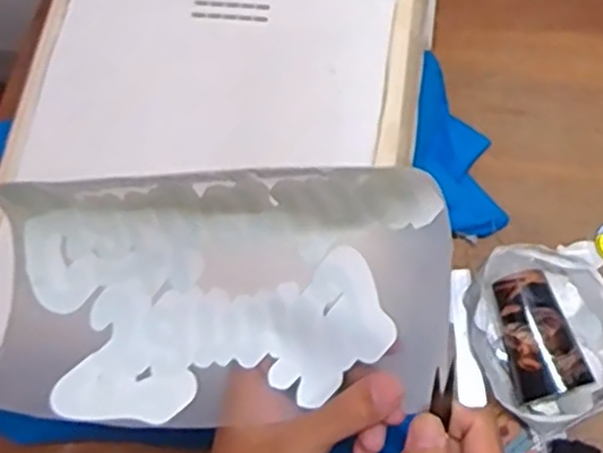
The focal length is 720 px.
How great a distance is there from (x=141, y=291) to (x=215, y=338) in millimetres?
49

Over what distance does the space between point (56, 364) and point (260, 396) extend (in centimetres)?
11.0

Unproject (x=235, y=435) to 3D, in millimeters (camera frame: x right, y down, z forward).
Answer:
(-29, 101, 373)

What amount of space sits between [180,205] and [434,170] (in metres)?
0.52

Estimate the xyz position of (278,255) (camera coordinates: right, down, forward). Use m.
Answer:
(-0.009, 0.013, 0.362)

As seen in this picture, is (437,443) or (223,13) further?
(223,13)

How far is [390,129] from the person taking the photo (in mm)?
724

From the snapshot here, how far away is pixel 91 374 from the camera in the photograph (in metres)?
0.41

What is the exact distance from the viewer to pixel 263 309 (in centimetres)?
37.4

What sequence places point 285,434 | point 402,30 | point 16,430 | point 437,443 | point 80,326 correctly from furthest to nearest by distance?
point 16,430 > point 402,30 > point 80,326 > point 285,434 > point 437,443

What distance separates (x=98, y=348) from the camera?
409mm

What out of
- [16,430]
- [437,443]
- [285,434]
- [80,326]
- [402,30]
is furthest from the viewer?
[16,430]

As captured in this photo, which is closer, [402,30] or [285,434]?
[285,434]

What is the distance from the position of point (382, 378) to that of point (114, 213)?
16.2cm

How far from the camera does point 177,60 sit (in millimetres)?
786

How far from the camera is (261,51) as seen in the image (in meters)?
0.77

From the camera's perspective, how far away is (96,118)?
0.79 metres

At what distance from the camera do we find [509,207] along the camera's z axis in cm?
84.8

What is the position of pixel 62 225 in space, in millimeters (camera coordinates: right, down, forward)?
(-122, -2, 417)

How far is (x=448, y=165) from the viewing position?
85.5cm

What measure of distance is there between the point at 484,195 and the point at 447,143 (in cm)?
7.9

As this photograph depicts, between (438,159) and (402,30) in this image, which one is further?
(438,159)

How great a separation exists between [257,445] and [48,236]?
0.16 metres
